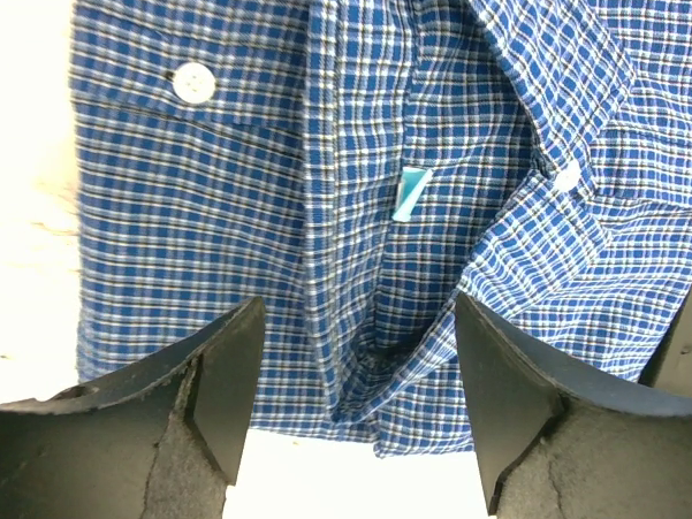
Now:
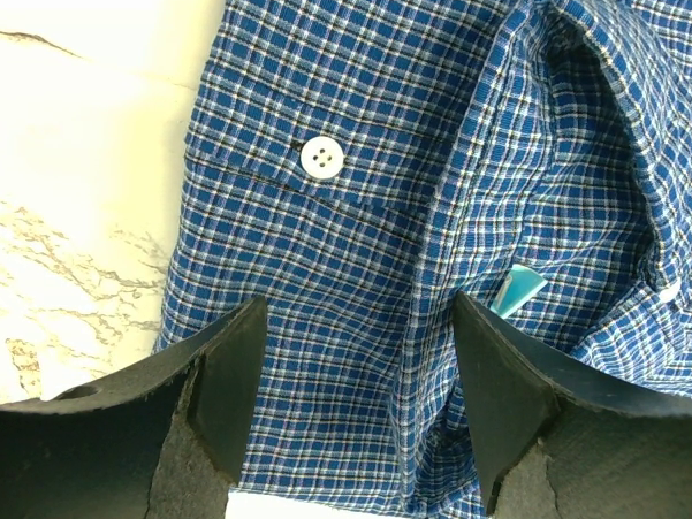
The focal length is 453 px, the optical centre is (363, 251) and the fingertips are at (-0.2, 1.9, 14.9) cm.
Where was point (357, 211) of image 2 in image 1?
[241, 133]
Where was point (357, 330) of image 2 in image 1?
[272, 257]
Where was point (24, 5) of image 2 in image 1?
out of view
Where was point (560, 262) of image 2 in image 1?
[453, 162]
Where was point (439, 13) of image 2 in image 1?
out of view
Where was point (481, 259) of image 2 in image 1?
[368, 162]
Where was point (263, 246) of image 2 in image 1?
[155, 176]
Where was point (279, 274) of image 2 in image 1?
[177, 203]
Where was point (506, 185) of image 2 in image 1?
[373, 84]
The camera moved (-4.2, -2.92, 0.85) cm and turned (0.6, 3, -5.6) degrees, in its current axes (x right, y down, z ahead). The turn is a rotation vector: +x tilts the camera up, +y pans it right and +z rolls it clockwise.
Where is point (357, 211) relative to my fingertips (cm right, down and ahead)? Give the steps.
In image 1: (241, 133)
Lens distortion: small
With the camera's turn undone = (241, 133) rotated by (-0.6, -3, 5.6) degrees = (228, 124)
Parallax in x = 228 - 357 = -129 px
Pixels from centre = 228 - 363 = -135 px
Depth = (focal length × move right - pixels from centre × move ahead) / parallax = (453 × (-4.2) - (-135) × 0.85) / (-129) = (-1902.6 - (-114.75)) / (-129) = -1787.85 / (-129) = 13.9 cm
Right of the camera = (x - centre x) × depth / focal length = (357 - 363) × 13.9 / 453 = -0.2 cm
Down from the camera = (y - centre y) × depth / focal length = (211 - 251) × 13.9 / 453 = -1.2 cm
From the fingertips = (right, down, depth) - fingertips = (-0.2, -1.2, 13.9) - (-0.2, 1.9, 14.9) = (0.0, -3.1, -1.0) cm
Between the fingers? no
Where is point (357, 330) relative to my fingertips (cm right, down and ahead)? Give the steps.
In image 1: (272, 257)
Lens distortion: small
With the camera's turn undone = (272, 257) rotated by (-0.6, -3, 5.6) degrees = (247, 252)
Parallax in x = 247 - 357 = -110 px
Pixels from centre = 247 - 363 = -116 px
Depth = (focal length × move right - pixels from centre × move ahead) / parallax = (453 × (-4.2) - (-116) × 0.85) / (-110) = (-1902.6 - (-98.6)) / (-110) = -1804 / (-110) = 16.4 cm
Right of the camera = (x - centre x) × depth / focal length = (357 - 363) × 16.4 / 453 = -0.2 cm
Down from the camera = (y - centre y) × depth / focal length = (330 - 251) × 16.4 / 453 = 2.9 cm
From the fingertips = (right, down, depth) - fingertips = (-0.2, 2.9, 16.4) - (-0.2, 1.9, 14.9) = (0.0, 1.0, 1.5) cm
Between the fingers? maybe
